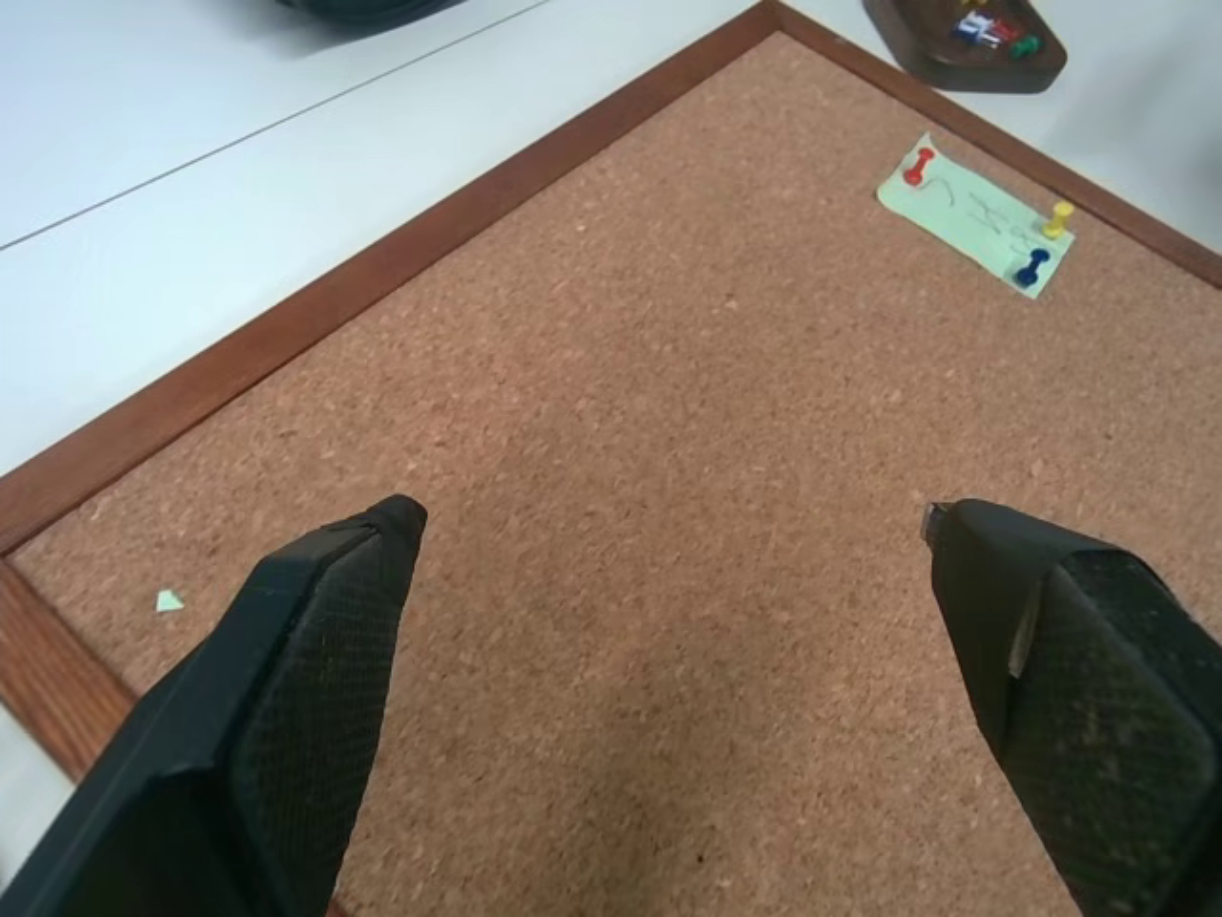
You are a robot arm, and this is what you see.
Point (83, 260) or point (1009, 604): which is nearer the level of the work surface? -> point (83, 260)
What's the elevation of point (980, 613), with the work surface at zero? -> approx. 4.5 inches
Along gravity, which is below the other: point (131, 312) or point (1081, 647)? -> point (131, 312)
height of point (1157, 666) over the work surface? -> approx. 5.3 inches
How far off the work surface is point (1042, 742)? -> approx. 4.7 inches
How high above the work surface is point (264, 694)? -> approx. 4.9 inches
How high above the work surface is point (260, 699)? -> approx. 4.9 inches
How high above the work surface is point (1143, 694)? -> approx. 5.3 inches
